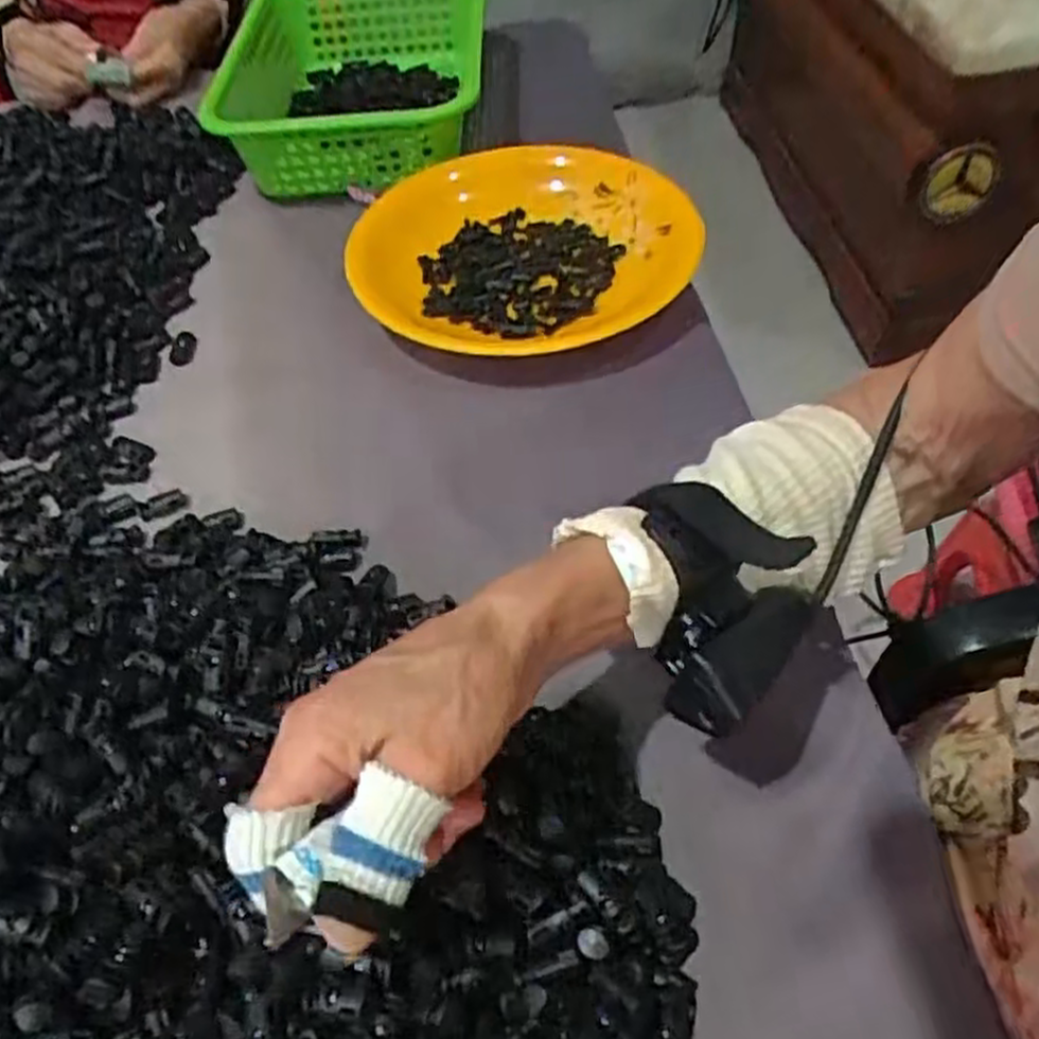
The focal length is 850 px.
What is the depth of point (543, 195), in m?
0.57
